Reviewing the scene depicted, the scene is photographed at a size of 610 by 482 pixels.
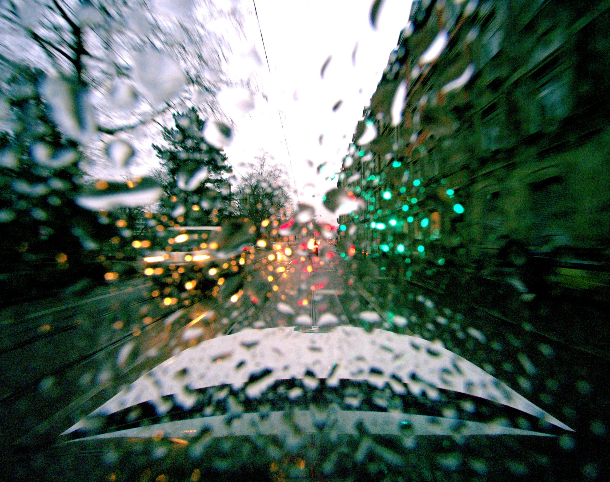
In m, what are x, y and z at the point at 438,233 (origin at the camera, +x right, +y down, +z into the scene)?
(6.65, -0.29, 11.76)

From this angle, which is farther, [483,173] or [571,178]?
[483,173]

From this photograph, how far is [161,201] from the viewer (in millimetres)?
31157

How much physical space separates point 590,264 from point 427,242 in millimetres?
8368

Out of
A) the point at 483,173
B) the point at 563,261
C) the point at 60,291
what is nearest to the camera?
the point at 563,261

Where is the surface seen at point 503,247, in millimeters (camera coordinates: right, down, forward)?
(4946, 206, 5816)

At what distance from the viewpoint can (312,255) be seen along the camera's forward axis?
2380 cm

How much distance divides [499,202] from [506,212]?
0.75 meters

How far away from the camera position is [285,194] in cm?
3609

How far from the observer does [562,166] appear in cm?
605

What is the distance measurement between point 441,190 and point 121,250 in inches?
817

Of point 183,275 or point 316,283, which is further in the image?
point 316,283

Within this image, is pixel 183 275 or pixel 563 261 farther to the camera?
pixel 183 275

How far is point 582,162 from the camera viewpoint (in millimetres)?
5626

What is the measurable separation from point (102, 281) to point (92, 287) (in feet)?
1.75

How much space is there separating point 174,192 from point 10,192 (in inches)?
525

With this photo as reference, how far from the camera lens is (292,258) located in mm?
21183

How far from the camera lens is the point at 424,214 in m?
11.8

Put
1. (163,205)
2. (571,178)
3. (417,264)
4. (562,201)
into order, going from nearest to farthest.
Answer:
1. (571,178)
2. (562,201)
3. (417,264)
4. (163,205)

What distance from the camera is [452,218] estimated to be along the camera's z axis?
1112cm

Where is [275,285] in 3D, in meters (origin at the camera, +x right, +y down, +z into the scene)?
(-1.14, 1.55, 7.78)

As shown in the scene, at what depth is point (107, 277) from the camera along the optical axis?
29.7 ft

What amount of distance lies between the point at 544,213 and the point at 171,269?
37.7 feet
